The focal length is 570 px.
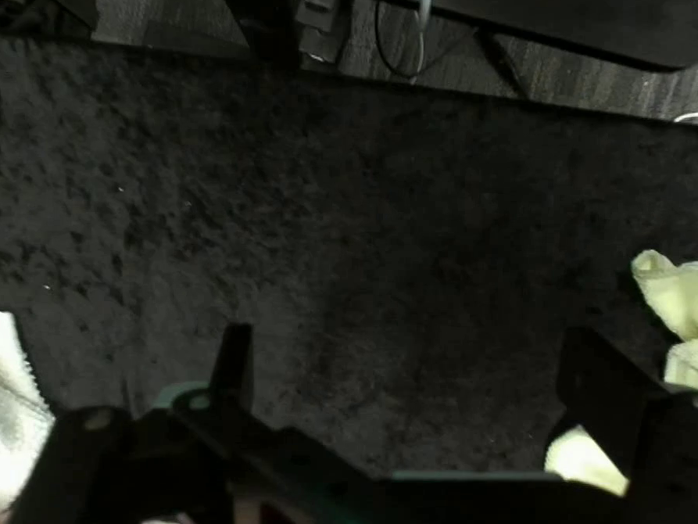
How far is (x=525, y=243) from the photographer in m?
0.31

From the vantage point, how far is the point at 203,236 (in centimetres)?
30.9

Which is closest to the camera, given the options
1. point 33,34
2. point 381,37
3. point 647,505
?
point 647,505

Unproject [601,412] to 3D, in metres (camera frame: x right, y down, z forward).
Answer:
(0.061, 0.036, 0.144)

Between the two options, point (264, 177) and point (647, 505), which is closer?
point (647, 505)

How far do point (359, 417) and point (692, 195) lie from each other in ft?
0.67

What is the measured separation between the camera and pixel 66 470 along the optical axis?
8.9cm

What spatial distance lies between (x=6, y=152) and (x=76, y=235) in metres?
0.06

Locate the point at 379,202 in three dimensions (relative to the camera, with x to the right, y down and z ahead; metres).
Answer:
(0.016, -0.031, 0.305)

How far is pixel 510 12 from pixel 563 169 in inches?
3.48

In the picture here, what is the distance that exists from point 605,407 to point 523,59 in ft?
3.68

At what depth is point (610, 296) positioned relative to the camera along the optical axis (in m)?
0.31

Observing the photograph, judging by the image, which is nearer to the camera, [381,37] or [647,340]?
[647,340]

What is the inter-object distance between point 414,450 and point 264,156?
0.591ft

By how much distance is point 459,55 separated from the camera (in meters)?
1.13

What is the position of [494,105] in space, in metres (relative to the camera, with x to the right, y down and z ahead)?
(0.073, -0.079, 0.299)

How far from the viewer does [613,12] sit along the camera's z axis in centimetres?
31.4

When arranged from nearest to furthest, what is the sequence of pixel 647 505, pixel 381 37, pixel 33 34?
pixel 647 505, pixel 33 34, pixel 381 37

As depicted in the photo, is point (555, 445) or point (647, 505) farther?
point (555, 445)

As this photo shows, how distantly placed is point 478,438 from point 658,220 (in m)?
0.14

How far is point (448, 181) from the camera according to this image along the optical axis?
0.992 feet

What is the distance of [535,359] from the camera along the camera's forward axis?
31.3 cm

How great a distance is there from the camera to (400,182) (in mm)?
303
